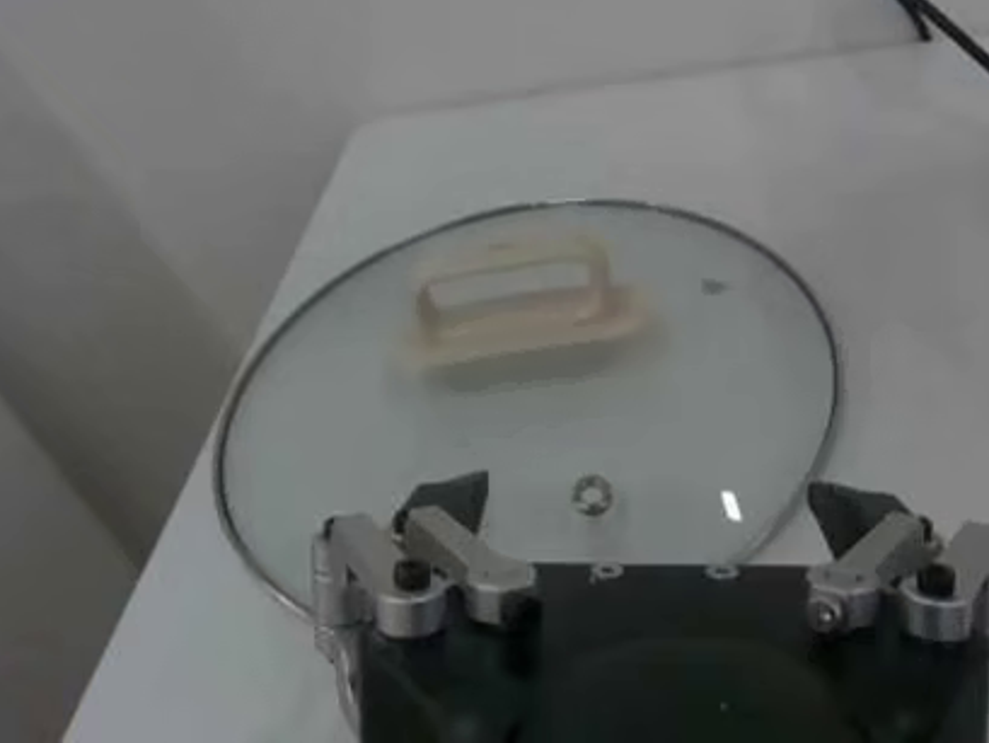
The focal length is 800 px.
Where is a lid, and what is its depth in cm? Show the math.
Pixel: (581, 349)
Edge pixels: (221, 432), (835, 359)
Apparent span = √((835 − 221)² + (432 − 359)²) = 618 px
Physical span ≈ 27.9 cm
Depth = focal length × physical span / apparent span = 800 × 27.9 / 618 = 36.1 cm
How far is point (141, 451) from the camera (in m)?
0.816
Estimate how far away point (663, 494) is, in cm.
30.6
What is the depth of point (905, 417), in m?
0.329
